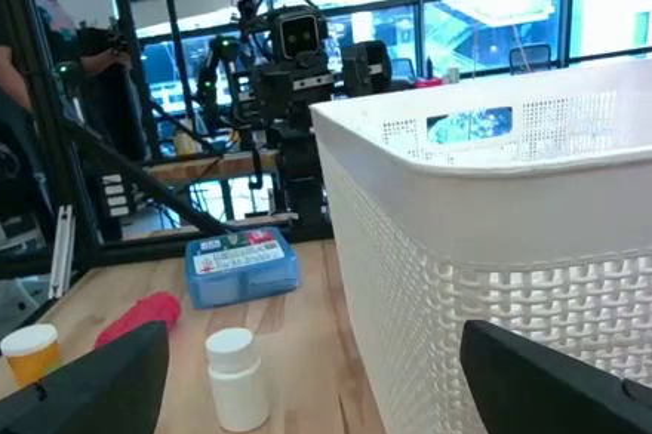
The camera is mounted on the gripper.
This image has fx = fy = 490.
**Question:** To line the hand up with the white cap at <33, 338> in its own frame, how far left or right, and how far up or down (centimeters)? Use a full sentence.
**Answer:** The alignment correction needed for the white cap at <33, 338> in gripper coordinates is 22.8 centimeters to the left and 15.1 centimeters down.

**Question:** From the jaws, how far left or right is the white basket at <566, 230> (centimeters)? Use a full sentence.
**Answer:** To be in line with the white basket at <566, 230>, the fingertips should slide 5.6 centimeters to the right.

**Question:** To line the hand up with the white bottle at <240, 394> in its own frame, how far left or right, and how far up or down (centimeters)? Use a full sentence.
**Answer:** In the gripper frame, pointing the fingers straight at the white bottle at <240, 394> calls for a shift of 4.1 centimeters to the left and 15.9 centimeters down.

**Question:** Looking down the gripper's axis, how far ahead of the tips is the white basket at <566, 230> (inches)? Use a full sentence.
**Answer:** Ignoring sideways offset, the white basket at <566, 230> is ahead of the fingertips along the gripper's axis by 0.4 inches.

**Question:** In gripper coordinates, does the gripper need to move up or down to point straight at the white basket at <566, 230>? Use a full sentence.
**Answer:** In the end effector's frame, pointing straight at the white basket at <566, 230> requires the gripper to move up.

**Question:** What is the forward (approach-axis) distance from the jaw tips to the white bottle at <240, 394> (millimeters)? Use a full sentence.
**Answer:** Ignoring sideways offset, the white bottle at <240, 394> is ahead of the fingertips along the gripper's axis by 205 millimeters.

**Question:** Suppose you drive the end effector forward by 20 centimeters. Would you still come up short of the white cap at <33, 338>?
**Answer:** yes

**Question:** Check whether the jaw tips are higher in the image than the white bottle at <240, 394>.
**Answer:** Yes.

